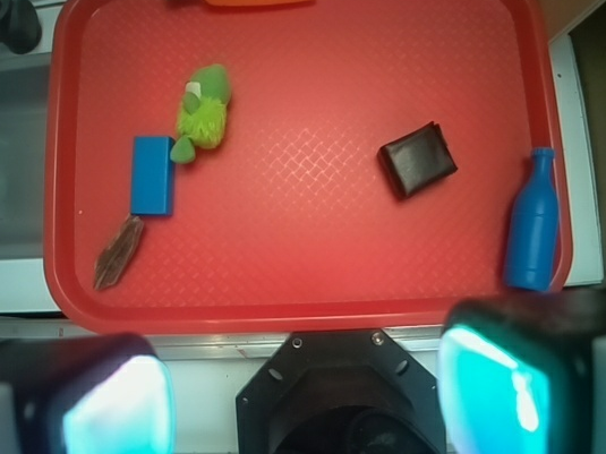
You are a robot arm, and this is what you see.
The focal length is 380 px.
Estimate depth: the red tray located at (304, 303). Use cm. roughly 29.4 cm
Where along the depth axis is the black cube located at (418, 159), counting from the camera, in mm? roughly 284 mm
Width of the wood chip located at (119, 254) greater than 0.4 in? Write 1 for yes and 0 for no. 1
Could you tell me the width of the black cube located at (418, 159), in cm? roughly 5.1 cm
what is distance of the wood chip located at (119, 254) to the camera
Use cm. roughly 28.3 cm
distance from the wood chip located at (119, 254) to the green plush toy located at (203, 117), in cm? roughly 12.3 cm
